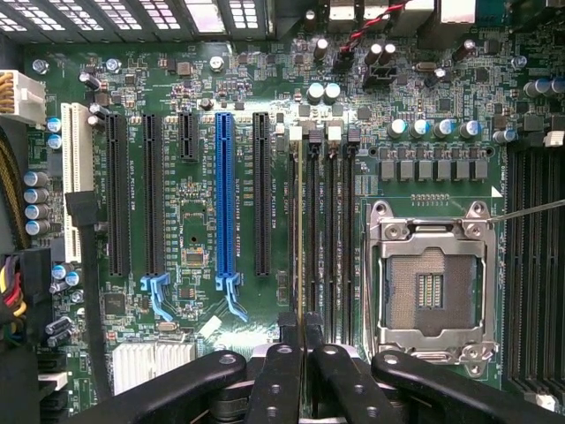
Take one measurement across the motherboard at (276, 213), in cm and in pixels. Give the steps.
True size: about 27.1 cm
Endpoints: (28, 228), (507, 200)
Size in the image = sqrt((507 - 28)^2 + (228 - 200)^2) = 480 px
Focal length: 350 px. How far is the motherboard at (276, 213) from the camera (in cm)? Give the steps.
Distance = focal length * true size / size in the image = 350 * 27.1 / 480 = 19.8 cm
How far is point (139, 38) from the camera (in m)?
0.192
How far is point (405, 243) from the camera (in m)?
0.193
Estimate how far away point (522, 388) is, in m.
0.191
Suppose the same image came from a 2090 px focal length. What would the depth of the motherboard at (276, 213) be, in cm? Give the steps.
Distance = focal length * true size / size in the image = 2090 * 27.1 / 480 = 118.0 cm
